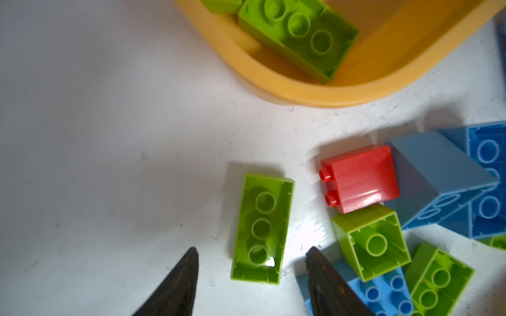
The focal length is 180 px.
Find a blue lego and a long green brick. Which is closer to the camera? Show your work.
Blue lego: at (441, 179), depth: about 9.2 cm
Long green brick: at (266, 203), depth: about 11.5 cm
Compare the depths: 9.2 < 11.5
Answer: blue lego
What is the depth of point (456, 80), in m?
0.12
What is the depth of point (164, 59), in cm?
11.5
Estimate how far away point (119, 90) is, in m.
0.12
